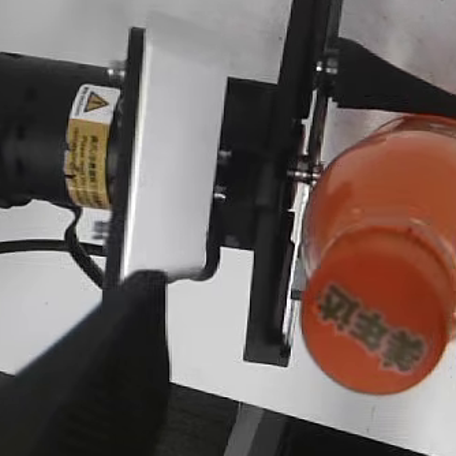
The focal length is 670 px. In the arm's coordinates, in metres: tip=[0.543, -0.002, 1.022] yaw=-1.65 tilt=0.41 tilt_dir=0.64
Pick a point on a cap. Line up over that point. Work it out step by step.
Cap: pixel (378, 322)
Where the gripper would land: (325, 309)
Gap right in the picture: about 0.010 m
Gap up in the picture: about -0.002 m
Picture right, in the arm's axes = (cos(yaw), sin(yaw)) = (cos(-1.65), sin(-1.65)) = (-0.079, -0.997)
Picture up, in the arm's axes = (-sin(yaw), cos(yaw)) = (0.997, -0.079)
Move = gap right * picture right + gap up * picture up = 0.010 * (-0.079, -0.997) + (-0.002) * (0.997, -0.079) = (-0.003, -0.010) m
Target = tip + move = (0.543, -0.002) + (-0.003, -0.010) = (0.540, -0.012) m
Length of the move = sqrt((-0.003)^2 + (-0.010)^2) = 0.010 m
Lined up to begin with (within 0.02 m)? 0.010 < 0.02, so yes
